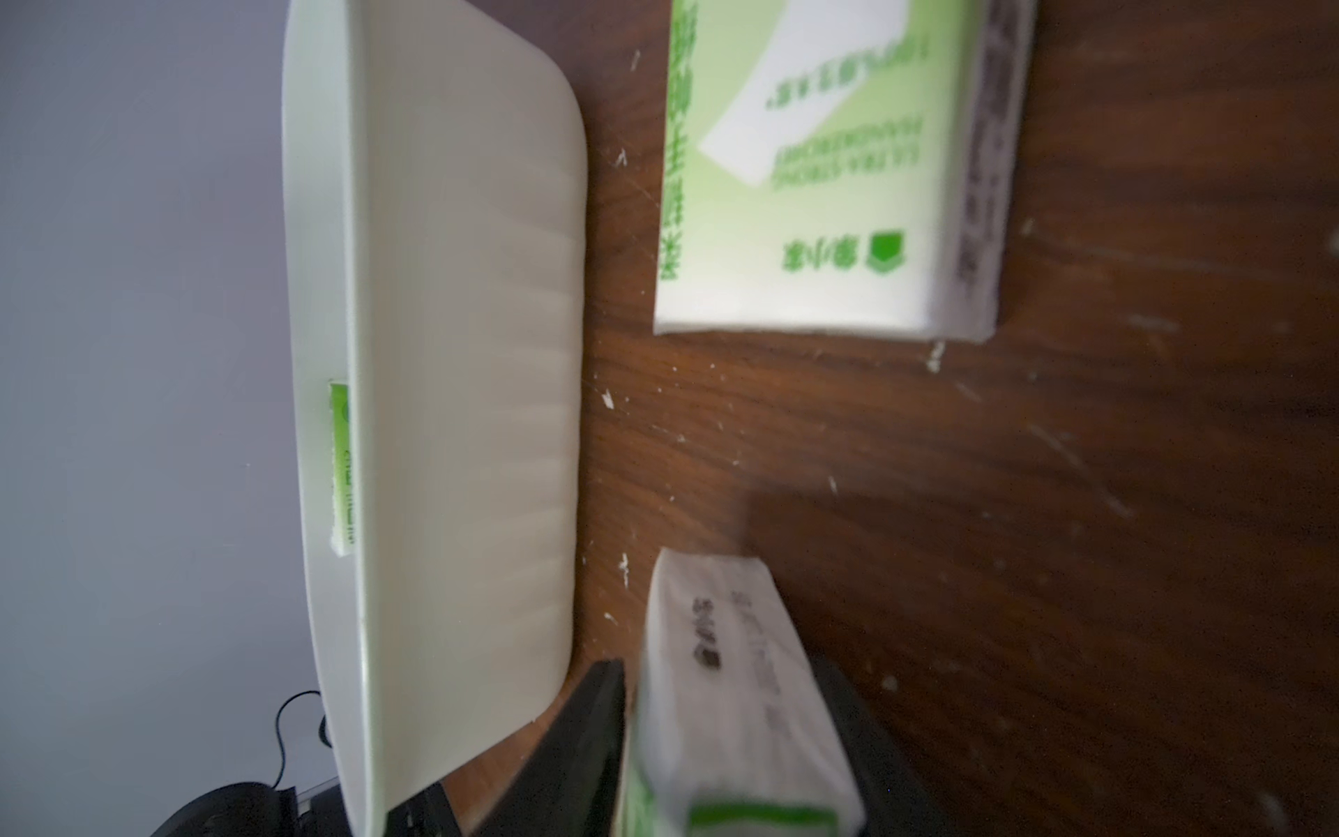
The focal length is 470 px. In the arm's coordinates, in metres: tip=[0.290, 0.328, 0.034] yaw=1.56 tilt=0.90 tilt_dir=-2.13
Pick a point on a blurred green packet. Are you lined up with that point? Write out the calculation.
Blurred green packet: at (725, 688)
Going straight down, the gripper lands at: (762, 662)
Offset right in the image: about 0.018 m (measured parallel to the ground, though from here the point appears left of the landing spot)
Offset up in the image: about 0.015 m (measured parallel to the ground, though from here the point appears below the landing spot)
Image right, in the arm's axes = (cos(yaw), sin(yaw)) = (cos(1.56), sin(1.56)) = (0.011, 1.000)
Image up, in the arm's axes = (-sin(yaw), cos(yaw)) = (-1.000, 0.011)
Move = offset right * image right + offset up * image up = 0.018 * (0.011, 1.000) + 0.015 * (-1.000, 0.011) = (-0.015, 0.018) m
Goal = tip + move = (0.290, 0.328) + (-0.015, 0.018) = (0.275, 0.346) m
Distance to move = sqrt((-0.015)^2 + 0.018^2) = 0.023 m
Lined up (within 0.02 m)? 0.023 >= 0.02, so no
